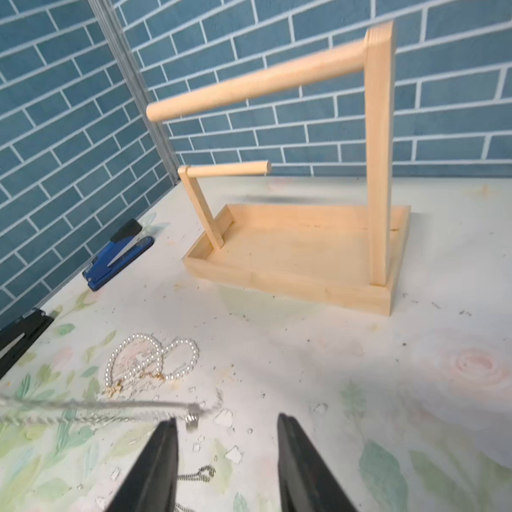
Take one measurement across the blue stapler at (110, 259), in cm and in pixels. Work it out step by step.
True size ≈ 13.4 cm
Endpoints: (87, 282), (138, 234)
Size in the image = sqrt((138 - 87)^2 + (282 - 234)^2) = 70 px
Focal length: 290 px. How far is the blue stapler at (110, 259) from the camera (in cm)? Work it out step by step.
Depth = focal length * true size / size in the image = 290 * 13.4 / 70 = 55.5 cm
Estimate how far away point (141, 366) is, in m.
0.39
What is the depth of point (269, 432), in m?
0.28
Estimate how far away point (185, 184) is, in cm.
44.4
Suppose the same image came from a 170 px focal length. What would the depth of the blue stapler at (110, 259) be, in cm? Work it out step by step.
Depth = focal length * true size / size in the image = 170 * 13.4 / 70 = 32.5 cm
